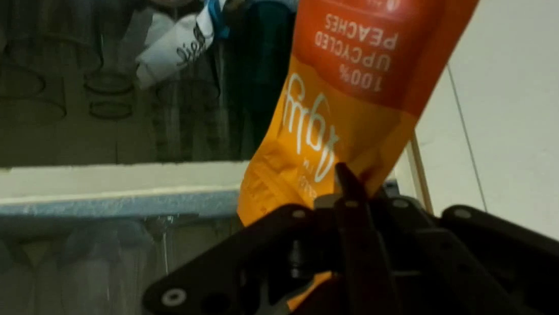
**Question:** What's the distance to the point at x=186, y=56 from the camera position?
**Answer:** 0.403 m

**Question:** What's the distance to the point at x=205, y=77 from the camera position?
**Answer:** 0.535 m

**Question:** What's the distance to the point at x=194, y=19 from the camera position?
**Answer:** 0.410 m

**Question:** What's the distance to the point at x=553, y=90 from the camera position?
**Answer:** 0.300 m

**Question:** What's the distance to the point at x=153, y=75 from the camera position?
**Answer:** 0.387 m

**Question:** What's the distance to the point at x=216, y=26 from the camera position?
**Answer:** 0.436 m

